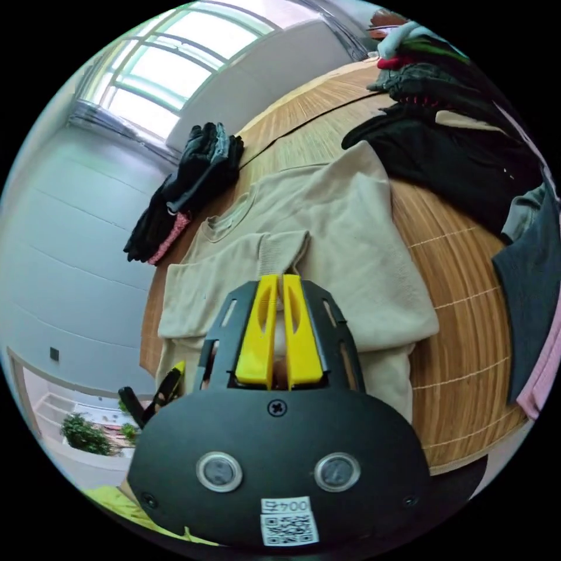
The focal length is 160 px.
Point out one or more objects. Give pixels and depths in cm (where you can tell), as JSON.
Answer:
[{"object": "bamboo mat", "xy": [462, 304]}, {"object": "beige sweatshirt", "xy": [327, 245], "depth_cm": 15.7}]

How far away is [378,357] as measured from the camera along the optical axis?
0.100 m

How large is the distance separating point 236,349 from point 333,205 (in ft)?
0.570

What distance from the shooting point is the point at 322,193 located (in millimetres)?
177

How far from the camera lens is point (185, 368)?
0.276 m

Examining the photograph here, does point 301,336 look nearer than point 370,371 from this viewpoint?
Yes

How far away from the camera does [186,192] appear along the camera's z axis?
417 mm

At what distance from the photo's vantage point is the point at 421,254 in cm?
11.1

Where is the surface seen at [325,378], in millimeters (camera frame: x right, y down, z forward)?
(18, 38, 60)

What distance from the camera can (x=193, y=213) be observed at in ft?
1.722

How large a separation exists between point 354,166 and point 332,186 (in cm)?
3.6

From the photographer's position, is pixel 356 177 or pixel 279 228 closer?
pixel 356 177

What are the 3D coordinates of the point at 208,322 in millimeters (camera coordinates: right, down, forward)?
(-119, 59, 247)

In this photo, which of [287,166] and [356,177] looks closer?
[356,177]

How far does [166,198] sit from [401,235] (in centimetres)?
63.4

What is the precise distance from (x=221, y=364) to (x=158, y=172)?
7.222 ft

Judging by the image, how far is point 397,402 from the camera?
0.079 m

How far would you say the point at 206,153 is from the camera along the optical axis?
36.0 cm
